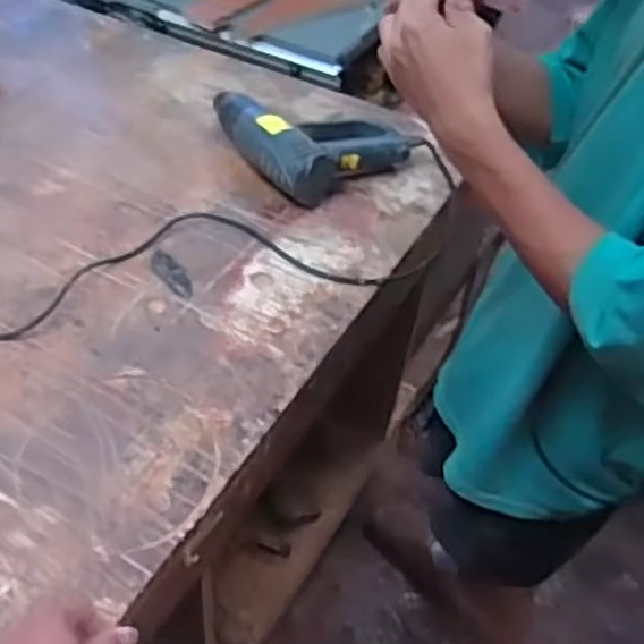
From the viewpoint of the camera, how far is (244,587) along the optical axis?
4.282ft

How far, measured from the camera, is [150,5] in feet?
4.687

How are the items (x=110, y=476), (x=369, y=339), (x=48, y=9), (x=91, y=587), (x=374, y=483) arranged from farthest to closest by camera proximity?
1. (x=374, y=483)
2. (x=48, y=9)
3. (x=369, y=339)
4. (x=110, y=476)
5. (x=91, y=587)

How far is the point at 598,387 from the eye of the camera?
2.476 feet

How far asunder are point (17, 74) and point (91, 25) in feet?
0.681

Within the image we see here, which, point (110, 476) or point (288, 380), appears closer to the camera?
point (110, 476)

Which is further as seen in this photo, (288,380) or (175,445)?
(288,380)

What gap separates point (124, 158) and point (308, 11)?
0.486 meters

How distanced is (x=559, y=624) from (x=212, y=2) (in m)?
1.369

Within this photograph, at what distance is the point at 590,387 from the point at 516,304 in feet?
0.337

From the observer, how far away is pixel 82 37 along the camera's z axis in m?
1.320

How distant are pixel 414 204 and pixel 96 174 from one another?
450 mm

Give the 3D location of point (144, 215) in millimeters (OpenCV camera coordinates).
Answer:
(-242, -144, 1013)

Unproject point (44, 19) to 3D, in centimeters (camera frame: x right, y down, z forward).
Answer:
(-51.1, -55.9, 134.7)

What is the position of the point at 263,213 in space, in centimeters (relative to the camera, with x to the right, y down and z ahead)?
(-8.3, -14.7, 104.1)

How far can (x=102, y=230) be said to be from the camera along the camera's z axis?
0.981 m

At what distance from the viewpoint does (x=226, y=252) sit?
984 mm

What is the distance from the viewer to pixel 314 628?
4.908 feet

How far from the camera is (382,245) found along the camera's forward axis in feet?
3.338

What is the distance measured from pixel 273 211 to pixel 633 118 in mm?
495

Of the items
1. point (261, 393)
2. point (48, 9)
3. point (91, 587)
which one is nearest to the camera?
point (91, 587)

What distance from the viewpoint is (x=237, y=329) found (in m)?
0.896

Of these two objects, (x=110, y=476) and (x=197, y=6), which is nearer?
(x=110, y=476)
